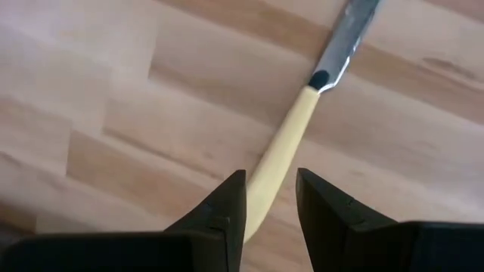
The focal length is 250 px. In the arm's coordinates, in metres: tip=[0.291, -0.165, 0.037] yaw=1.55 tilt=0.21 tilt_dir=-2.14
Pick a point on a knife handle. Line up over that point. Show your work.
Knife handle: pixel (266, 180)
Spot straight below the gripper: (276, 146)
Offset right in the image ≈ -0.006 m
Offset up in the image ≈ -0.021 m
Image right, in the arm's axes = (cos(yaw), sin(yaw)) = (cos(1.55), sin(1.55)) = (0.021, 1.000)
Image up, in the arm's axes = (-sin(yaw), cos(yaw)) = (-1.000, 0.021)
Move = offset right × image right + offset up × image up = -0.006 × (0.021, 1.000) + (-0.021) × (-1.000, 0.021) = (0.021, -0.006) m
New position = tip + move = (0.291, -0.165) + (0.021, -0.006) = (0.312, -0.171) m
Distance to move = √(0.021² + (-0.006)²) = 0.022 m
Already lined up (within 0.02 m)? 0.022 ≥ 0.02, so no
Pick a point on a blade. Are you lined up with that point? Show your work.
Blade: pixel (345, 36)
Spot straight below the gripper: (276, 146)
Offset right in the image ≈ 0.036 m
Offset up in the image ≈ 0.066 m
Image right, in the arm's axes = (cos(yaw), sin(yaw)) = (cos(1.55), sin(1.55)) = (0.021, 1.000)
Image up, in the arm's axes = (-sin(yaw), cos(yaw)) = (-1.000, 0.021)
Move = offset right × image right + offset up × image up = 0.036 × (0.021, 1.000) + 0.066 × (-1.000, 0.021) = (-0.065, 0.037) m
New position = tip + move = (0.291, -0.165) + (-0.065, 0.037) = (0.226, -0.128) m
Distance to move = √((-0.065)² + 0.037²) = 0.075 m
Lined up (within 0.02 m)? 0.075 ≥ 0.02, so no
